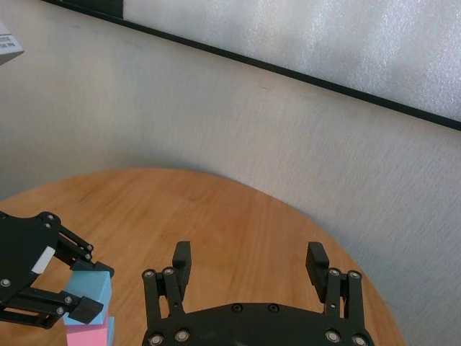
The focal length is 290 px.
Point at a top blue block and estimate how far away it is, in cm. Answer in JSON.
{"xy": [91, 285], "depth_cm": 23.4}
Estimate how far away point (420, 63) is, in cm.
38.1
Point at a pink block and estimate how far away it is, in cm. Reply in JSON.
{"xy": [81, 335], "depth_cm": 23.2}
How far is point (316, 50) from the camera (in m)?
0.433
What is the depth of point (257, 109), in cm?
53.7
